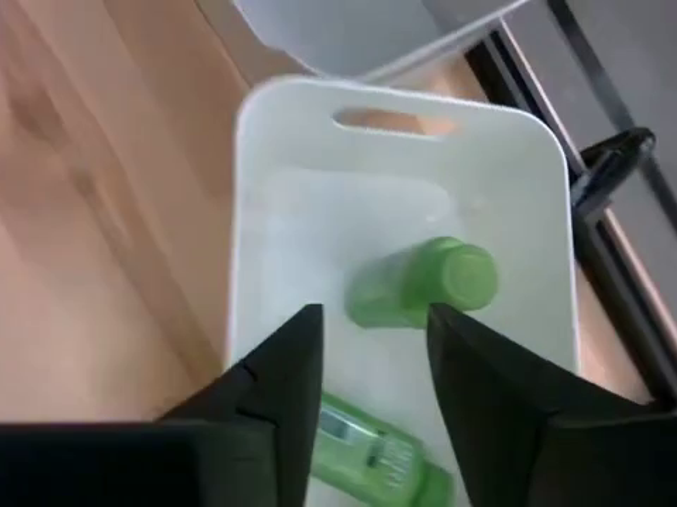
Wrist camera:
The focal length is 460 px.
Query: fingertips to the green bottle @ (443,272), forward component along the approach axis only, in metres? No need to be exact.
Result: 0.04 m.
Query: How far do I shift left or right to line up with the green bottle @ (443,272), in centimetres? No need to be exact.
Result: Right 2 cm.
